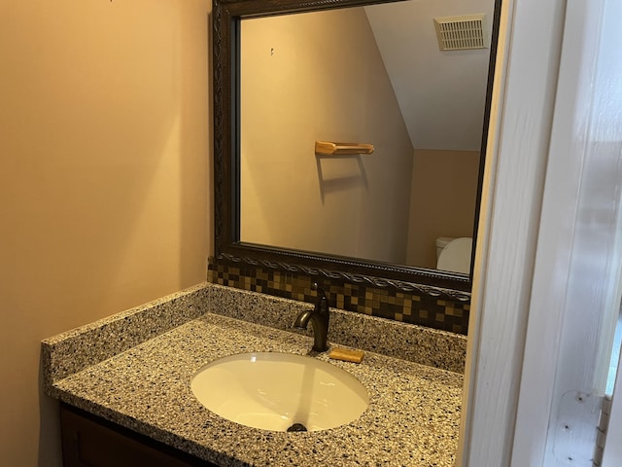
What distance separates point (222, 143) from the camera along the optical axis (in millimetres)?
1463

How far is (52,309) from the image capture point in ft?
3.49

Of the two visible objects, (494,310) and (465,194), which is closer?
(494,310)

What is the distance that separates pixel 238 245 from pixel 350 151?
46 centimetres

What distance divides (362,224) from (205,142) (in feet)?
1.85

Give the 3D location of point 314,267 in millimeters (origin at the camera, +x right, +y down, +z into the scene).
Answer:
(10, 100, 1371)

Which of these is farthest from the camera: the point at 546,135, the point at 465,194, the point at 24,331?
the point at 465,194

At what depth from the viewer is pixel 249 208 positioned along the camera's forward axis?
1507mm

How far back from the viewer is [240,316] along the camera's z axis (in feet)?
4.83

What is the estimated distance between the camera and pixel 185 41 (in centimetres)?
134

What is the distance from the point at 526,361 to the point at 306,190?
3.67 ft

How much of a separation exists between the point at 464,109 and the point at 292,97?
21.6 inches

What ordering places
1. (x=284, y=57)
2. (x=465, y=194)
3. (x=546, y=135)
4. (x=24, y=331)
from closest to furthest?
(x=546, y=135) < (x=24, y=331) < (x=465, y=194) < (x=284, y=57)

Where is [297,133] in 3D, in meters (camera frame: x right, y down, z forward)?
(-0.04, -0.32, 1.48)

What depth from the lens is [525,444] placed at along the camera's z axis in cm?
44

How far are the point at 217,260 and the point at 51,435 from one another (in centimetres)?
65

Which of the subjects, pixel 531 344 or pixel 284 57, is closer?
pixel 531 344

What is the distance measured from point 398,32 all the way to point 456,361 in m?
0.89

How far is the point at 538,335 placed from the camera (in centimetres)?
42

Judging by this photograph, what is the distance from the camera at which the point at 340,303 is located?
52.7 inches

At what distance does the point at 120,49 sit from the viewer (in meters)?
1.14

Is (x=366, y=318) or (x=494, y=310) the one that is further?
(x=366, y=318)

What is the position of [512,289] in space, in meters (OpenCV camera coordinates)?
(0.19, 0.05, 0.43)
